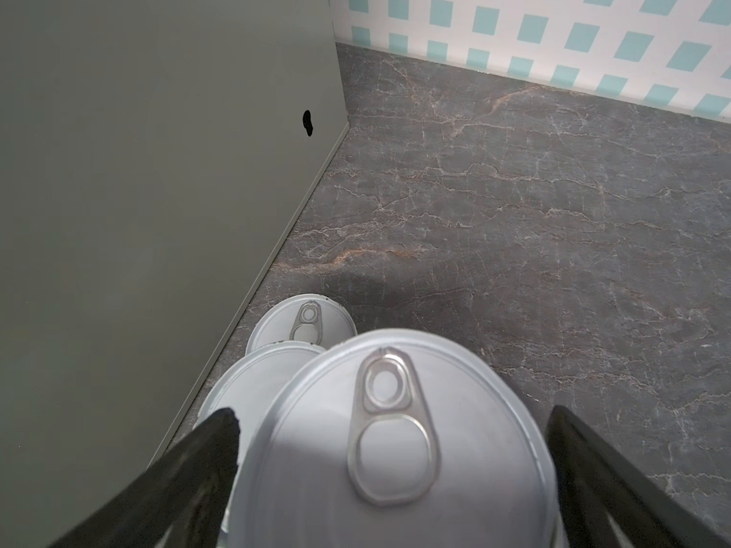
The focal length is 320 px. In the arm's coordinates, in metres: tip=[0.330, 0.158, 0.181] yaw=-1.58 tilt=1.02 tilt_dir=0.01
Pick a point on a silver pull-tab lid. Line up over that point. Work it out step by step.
Silver pull-tab lid: at (478, 450)
Going straight down, the gripper lands at: (388, 430)
Gap right in the picture ≈ 0.023 m
Gap up in the picture ≈ -0.005 m
Picture right, in the arm's axes = (cos(yaw), sin(yaw)) = (cos(-1.58), sin(-1.58)) = (-0.009, -1.000)
Picture up, in the arm's axes = (-sin(yaw), cos(yaw)) = (1.000, -0.009)
Move = gap right × picture right + gap up × picture up = 0.023 × (-0.009, -1.000) + (-0.005) × (1.000, -0.009) = (-0.005, -0.023) m
Target = tip + move = (0.330, 0.158) + (-0.005, -0.023) = (0.325, 0.135) m
Length of the move = √((-0.005)² + (-0.023)²) = 0.024 m
Already lined up (within 0.02 m)? 0.024 ≥ 0.02, so no
